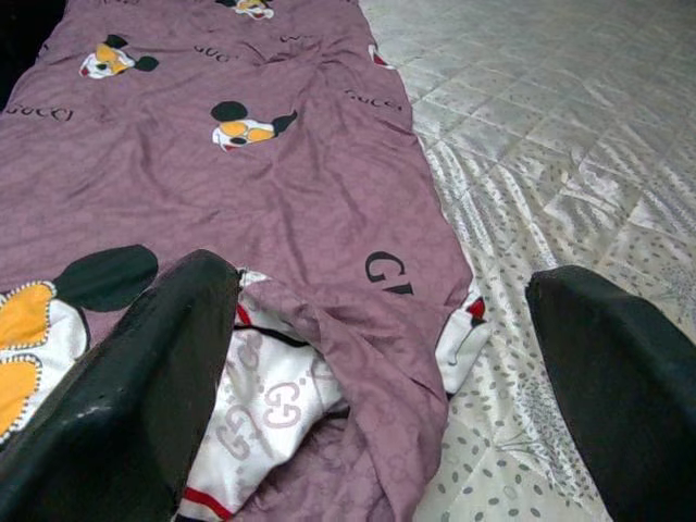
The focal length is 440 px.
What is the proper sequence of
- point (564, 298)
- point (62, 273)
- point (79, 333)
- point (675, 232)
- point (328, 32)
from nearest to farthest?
point (564, 298)
point (79, 333)
point (62, 273)
point (675, 232)
point (328, 32)

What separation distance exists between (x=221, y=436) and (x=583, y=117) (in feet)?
2.570

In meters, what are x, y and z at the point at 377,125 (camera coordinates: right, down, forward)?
(0.044, -0.205, 0.691)

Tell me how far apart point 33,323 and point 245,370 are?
23.1 centimetres

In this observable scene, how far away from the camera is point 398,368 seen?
13.44 inches

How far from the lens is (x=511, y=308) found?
1.619 feet

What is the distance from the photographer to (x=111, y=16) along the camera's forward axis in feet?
2.900

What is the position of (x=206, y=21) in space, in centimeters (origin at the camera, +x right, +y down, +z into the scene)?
(-29.0, -47.7, 89.3)

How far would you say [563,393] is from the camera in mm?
90

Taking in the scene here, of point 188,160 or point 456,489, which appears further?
point 188,160

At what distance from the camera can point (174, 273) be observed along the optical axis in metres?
0.086

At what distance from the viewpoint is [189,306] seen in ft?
0.247

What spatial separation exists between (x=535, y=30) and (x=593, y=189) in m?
0.591

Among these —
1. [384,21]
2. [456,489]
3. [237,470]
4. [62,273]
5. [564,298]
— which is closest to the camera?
[564,298]

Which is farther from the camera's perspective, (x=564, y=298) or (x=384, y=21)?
(x=384, y=21)

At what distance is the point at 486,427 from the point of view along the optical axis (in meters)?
0.403

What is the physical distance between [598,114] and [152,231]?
30.06 inches

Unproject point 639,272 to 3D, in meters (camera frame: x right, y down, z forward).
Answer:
(0.355, 0.018, 0.541)

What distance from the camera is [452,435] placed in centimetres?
39.8

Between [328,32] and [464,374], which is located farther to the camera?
[328,32]

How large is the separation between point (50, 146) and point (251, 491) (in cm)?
56.5

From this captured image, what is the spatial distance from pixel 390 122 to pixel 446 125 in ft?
0.331

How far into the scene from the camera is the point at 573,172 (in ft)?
2.202
